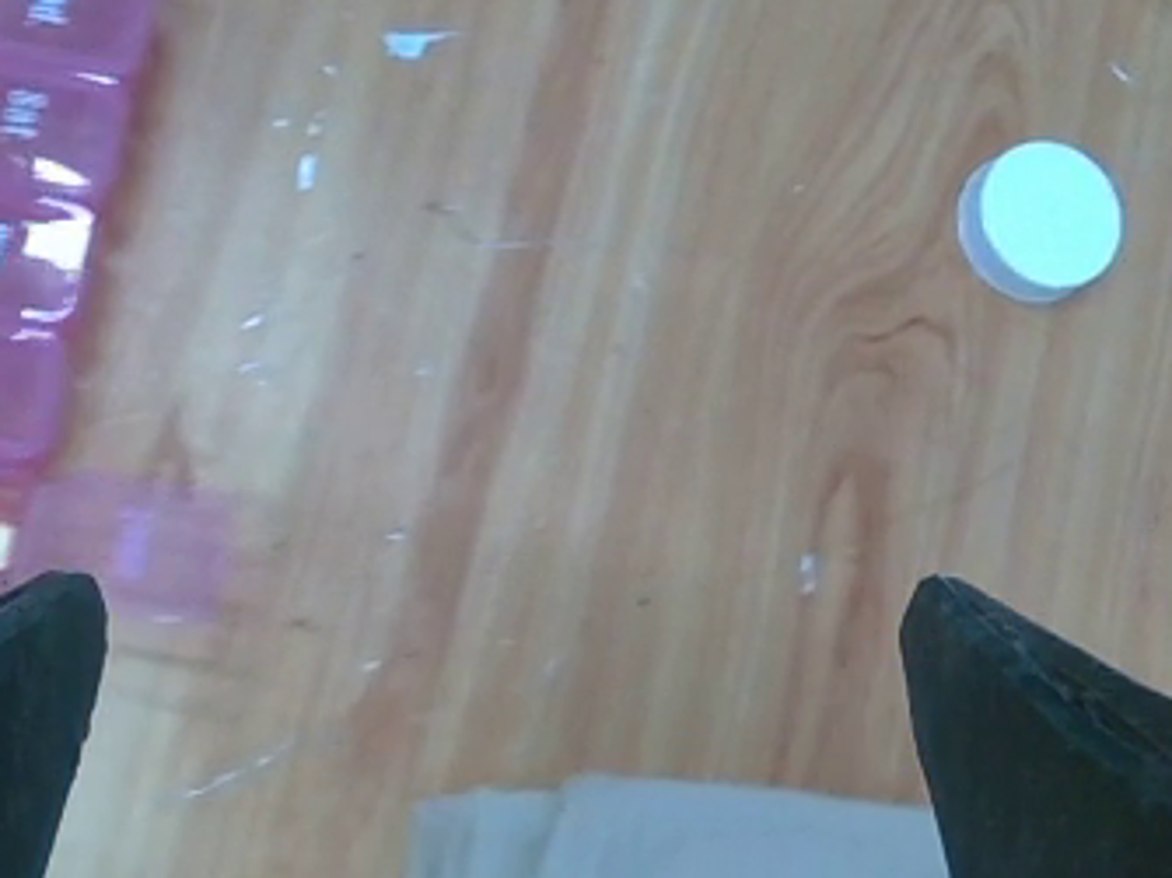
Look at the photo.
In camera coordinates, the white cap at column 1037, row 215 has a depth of 13.5 inches.
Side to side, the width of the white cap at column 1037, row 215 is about 1.7 inches.
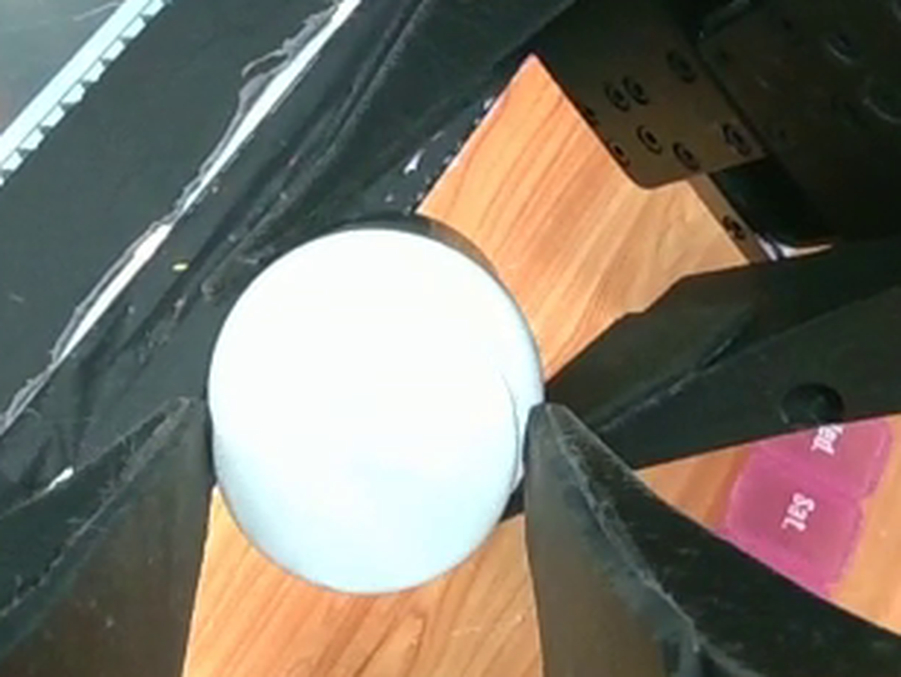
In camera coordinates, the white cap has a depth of 5.7 inches.
